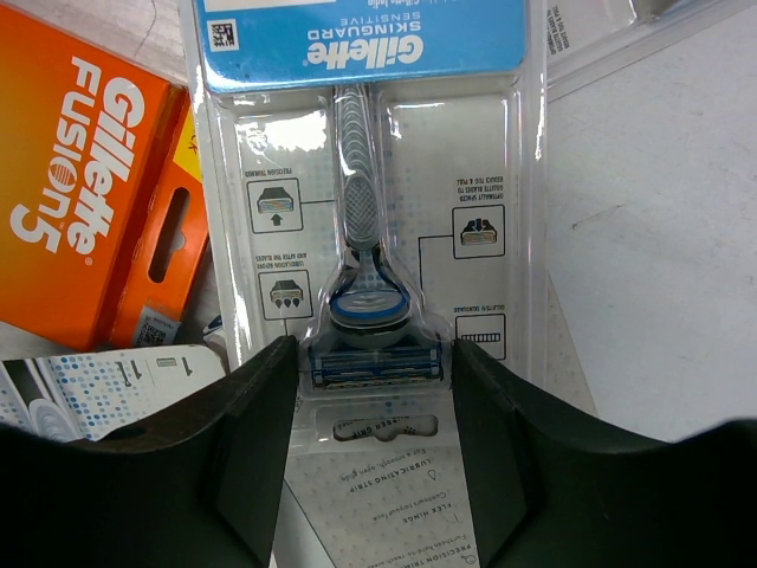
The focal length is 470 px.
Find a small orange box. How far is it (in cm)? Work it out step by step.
Location: (88, 121)
Opposite edges: (102, 50), (102, 342)
Size in pixels = 342 - 50 = 292 px
Real size ≈ 9.7 cm
Depth = focal length · real size / size in pixels = 470 · 9.7 / 292 = 15.6 cm
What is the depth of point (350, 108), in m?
0.123
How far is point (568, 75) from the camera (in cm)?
16.2
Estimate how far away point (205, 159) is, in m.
0.138
